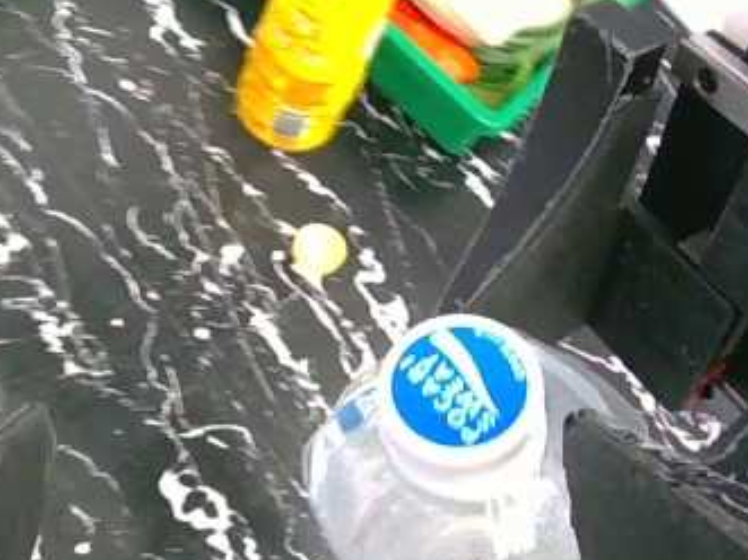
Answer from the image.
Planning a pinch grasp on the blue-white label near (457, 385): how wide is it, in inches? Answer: 0.9 inches
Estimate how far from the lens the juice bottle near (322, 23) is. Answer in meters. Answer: 0.472 meters
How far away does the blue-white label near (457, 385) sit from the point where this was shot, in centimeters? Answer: 15.6 centimeters
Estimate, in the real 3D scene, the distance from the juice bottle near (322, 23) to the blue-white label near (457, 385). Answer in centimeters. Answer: 35.7 centimeters
